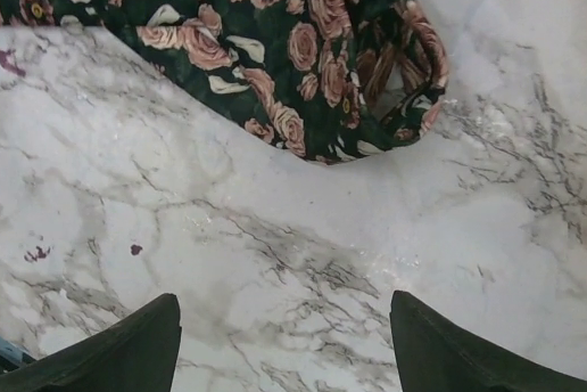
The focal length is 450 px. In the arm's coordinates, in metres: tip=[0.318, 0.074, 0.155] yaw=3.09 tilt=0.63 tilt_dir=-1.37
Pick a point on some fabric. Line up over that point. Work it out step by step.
Fabric: pixel (292, 51)
Going straight down, the gripper lands at: (332, 215)
Error right in the picture ≈ -0.019 m
Error up in the picture ≈ 0.093 m
Picture right, in the arm's axes = (cos(yaw), sin(yaw)) = (cos(3.09), sin(3.09)) = (-0.999, 0.052)
Picture up, in the arm's axes = (-sin(yaw), cos(yaw)) = (-0.052, -0.999)
Move = error right × picture right + error up × picture up = -0.019 × (-0.999, 0.052) + 0.093 × (-0.052, -0.999) = (0.014, -0.094) m
Goal = tip + move = (0.318, 0.074) + (0.014, -0.094) = (0.332, -0.020) m
Distance to move = √(0.014² + (-0.094)²) = 0.095 m
Lined up before moving (within 0.02 m)? 0.095 ≥ 0.02, so no
